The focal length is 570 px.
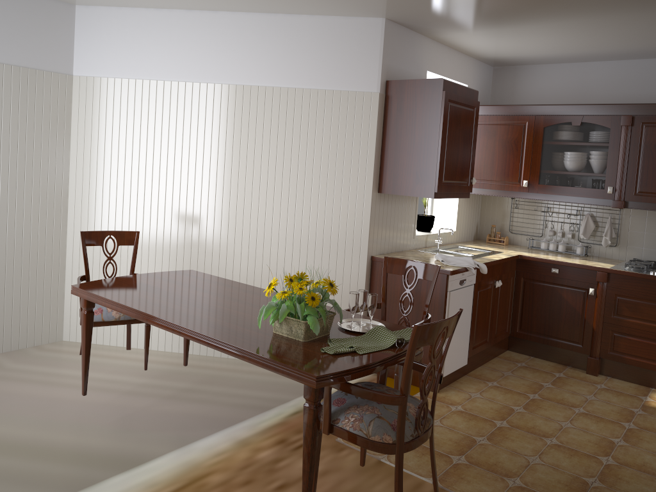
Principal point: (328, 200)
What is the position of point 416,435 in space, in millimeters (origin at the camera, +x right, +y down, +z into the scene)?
(309, 817, 1971)

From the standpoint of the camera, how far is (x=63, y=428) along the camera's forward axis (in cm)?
290

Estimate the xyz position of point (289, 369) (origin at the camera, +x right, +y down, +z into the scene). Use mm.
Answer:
(-129, 562, 1886)

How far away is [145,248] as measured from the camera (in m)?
4.10

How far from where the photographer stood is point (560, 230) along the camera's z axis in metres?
4.92

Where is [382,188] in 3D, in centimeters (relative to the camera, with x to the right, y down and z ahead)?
(38, -9, 394)

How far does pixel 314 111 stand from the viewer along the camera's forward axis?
3912mm

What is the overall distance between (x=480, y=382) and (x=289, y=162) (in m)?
2.02

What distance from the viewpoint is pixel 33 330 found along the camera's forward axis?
4.03 metres

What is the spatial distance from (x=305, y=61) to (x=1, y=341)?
2828 mm

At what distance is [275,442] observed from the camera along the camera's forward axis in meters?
2.90

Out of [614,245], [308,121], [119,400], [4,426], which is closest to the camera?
[4,426]

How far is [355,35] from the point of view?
3862 millimetres

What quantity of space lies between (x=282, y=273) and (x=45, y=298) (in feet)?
5.66

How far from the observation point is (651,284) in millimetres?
4005

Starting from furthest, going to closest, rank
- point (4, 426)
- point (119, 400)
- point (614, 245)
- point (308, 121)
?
point (614, 245), point (308, 121), point (119, 400), point (4, 426)

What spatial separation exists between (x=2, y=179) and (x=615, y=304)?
440cm

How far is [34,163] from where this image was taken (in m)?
3.93

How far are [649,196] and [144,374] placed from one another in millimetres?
3738

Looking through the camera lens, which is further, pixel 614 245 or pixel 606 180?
pixel 614 245

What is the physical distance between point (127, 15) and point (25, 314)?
2.22m

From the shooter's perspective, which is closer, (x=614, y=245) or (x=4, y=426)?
(x=4, y=426)

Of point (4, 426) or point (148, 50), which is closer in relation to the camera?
point (4, 426)
